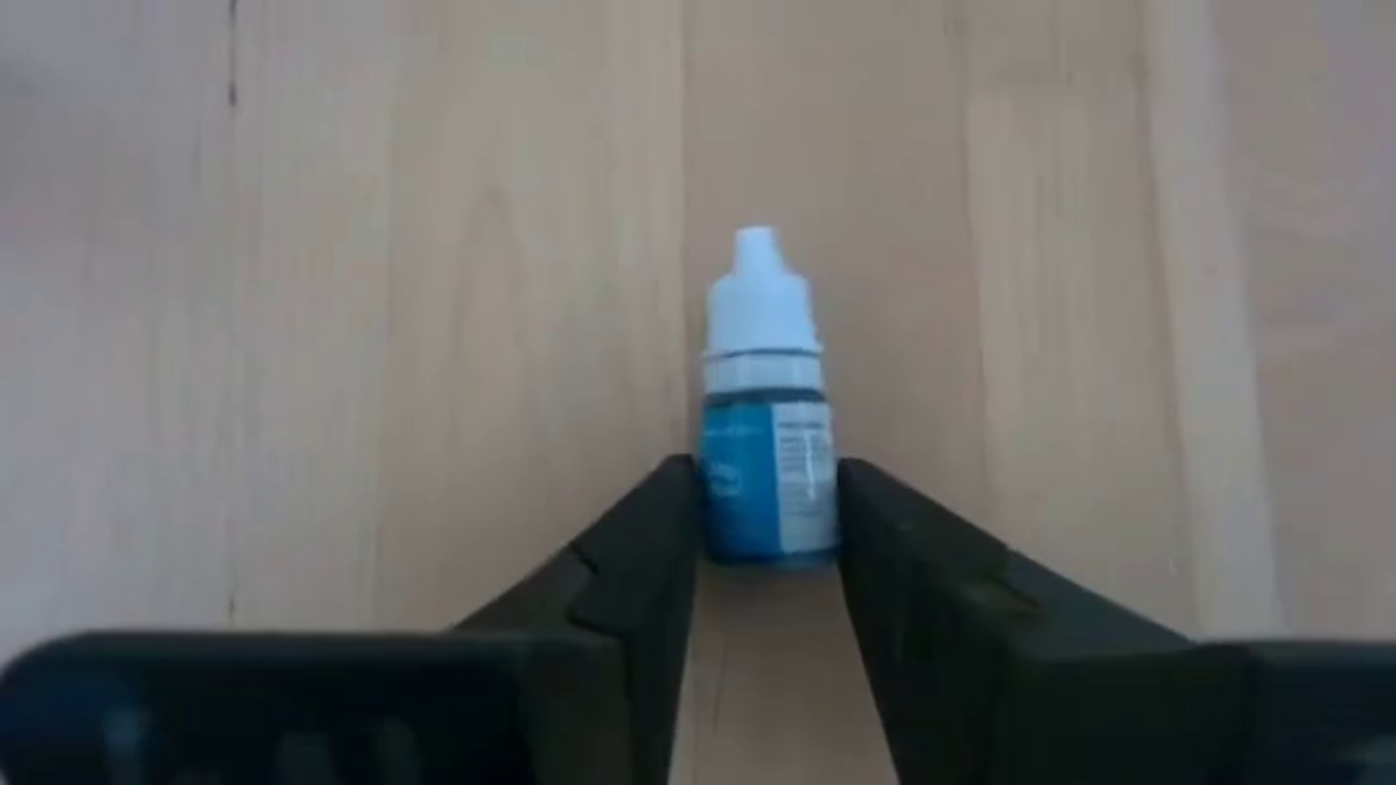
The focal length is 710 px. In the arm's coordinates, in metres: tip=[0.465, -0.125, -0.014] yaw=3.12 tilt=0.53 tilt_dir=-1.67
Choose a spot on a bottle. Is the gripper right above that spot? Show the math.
Bottle: pixel (768, 435)
Spot straight below the gripper: (766, 513)
Error right in the picture: about -0.002 m
Error up in the picture: about 0.009 m
Picture right, in the arm's axes = (cos(yaw), sin(yaw)) = (cos(3.12), sin(3.12)) = (-1.000, 0.022)
Picture up, in the arm's axes = (-sin(yaw), cos(yaw)) = (-0.022, -1.000)
Move = error right * picture right + error up * picture up = -0.002 * (-1.000, 0.022) + 0.009 * (-0.022, -1.000) = (0.002, -0.009) m
Target = tip + move = (0.465, -0.125) + (0.002, -0.009) = (0.467, -0.134) m
Length of the move = sqrt(0.002^2 + (-0.009)^2) = 0.009 m
Lined up (within 0.02 m)? 0.009 < 0.02, so yes
